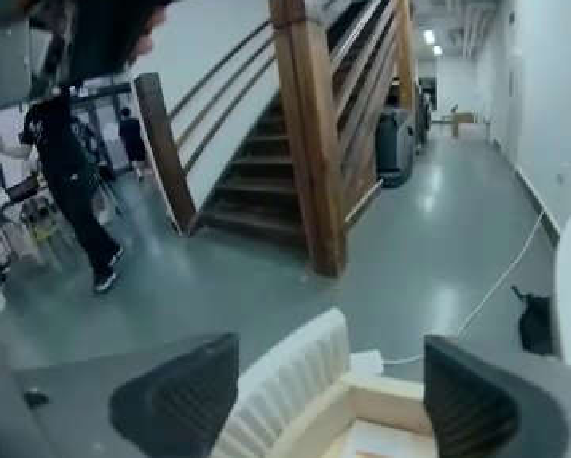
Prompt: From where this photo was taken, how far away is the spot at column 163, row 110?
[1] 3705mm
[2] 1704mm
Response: 2

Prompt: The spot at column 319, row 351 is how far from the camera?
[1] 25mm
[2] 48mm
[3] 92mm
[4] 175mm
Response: 4

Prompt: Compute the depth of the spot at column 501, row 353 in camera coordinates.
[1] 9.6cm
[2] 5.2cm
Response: 2

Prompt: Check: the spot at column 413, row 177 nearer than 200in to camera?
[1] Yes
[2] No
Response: 1

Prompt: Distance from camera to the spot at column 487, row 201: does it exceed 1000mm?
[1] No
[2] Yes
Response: 2

